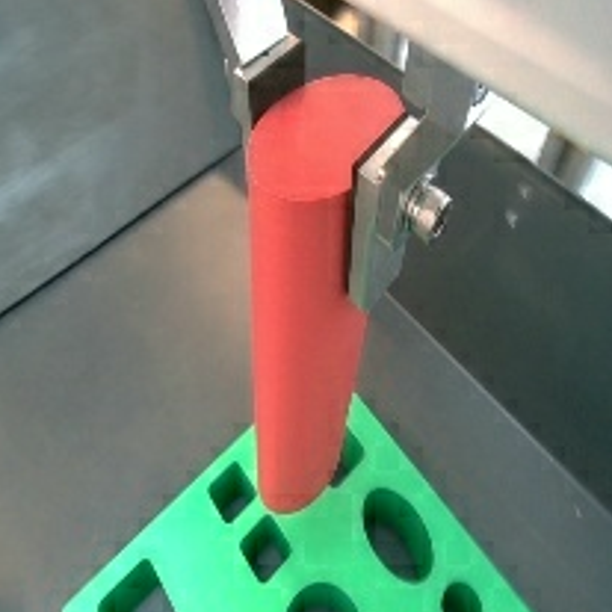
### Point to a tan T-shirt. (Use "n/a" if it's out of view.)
n/a

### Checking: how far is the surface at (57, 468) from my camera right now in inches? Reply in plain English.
The range from the camera to the surface at (57, 468) is 14.9 inches.

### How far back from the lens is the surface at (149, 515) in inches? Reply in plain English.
From the viewpoint of this photo, the surface at (149, 515) is 14.3 inches away.

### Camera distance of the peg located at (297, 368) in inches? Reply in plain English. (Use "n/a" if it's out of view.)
The camera sees the peg located at (297, 368) at a depth of 6.2 inches.

